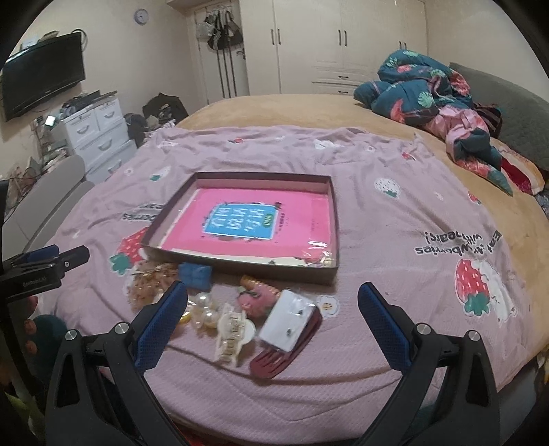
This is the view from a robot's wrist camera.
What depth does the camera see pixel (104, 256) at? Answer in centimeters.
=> ~31.2 centimeters
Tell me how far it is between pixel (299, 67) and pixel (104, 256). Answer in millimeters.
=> ~2694 millimeters
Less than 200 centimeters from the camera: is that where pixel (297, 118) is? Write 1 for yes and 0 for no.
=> 1
